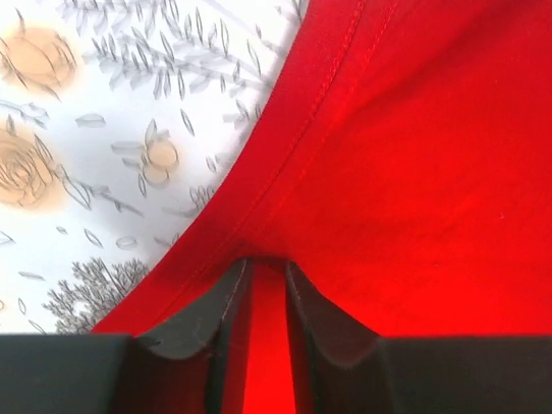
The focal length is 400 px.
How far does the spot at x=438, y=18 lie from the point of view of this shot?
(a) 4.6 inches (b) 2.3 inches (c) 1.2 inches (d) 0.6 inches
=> a
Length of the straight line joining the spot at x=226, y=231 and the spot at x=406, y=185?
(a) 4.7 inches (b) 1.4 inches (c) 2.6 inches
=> c
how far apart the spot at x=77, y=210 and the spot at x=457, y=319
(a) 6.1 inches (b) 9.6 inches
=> a
